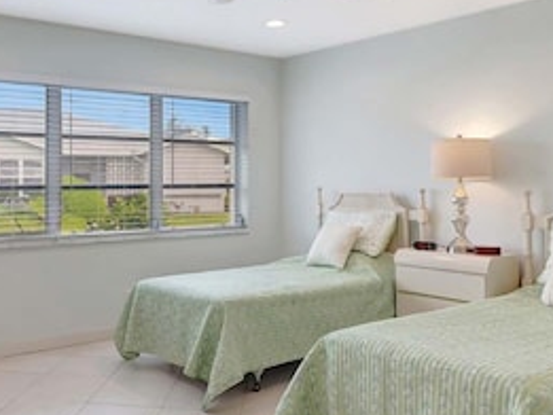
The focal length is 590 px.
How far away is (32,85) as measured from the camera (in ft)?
13.4

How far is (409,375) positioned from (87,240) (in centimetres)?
276

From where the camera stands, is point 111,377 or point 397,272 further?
point 397,272

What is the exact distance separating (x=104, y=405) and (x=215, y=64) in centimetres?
312

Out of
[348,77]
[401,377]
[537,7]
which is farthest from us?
[348,77]

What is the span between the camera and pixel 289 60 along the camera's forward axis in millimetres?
5701

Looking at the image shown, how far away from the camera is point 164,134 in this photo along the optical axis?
4955mm

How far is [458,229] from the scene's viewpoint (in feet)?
14.6

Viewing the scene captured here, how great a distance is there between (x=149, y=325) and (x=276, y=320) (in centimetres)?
86

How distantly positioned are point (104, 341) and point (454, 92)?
3.21 meters

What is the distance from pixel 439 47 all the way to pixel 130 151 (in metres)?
2.51

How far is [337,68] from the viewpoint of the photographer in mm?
5296

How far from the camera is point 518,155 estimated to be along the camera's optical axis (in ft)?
14.1

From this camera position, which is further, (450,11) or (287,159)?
(287,159)

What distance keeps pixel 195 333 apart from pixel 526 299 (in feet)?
6.16

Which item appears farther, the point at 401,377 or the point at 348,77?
the point at 348,77

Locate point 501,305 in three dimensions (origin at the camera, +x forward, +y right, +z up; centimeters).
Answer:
(344, 116, -52)

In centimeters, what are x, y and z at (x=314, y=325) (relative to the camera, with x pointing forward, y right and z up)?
(389, 21, -74)

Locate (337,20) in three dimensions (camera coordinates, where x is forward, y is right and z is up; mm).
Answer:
(4372, 410, 1367)

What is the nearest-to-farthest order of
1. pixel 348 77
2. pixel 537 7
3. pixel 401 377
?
1. pixel 401 377
2. pixel 537 7
3. pixel 348 77

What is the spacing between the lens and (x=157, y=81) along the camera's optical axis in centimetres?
479

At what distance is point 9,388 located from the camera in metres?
3.40

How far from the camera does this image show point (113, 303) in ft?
15.0
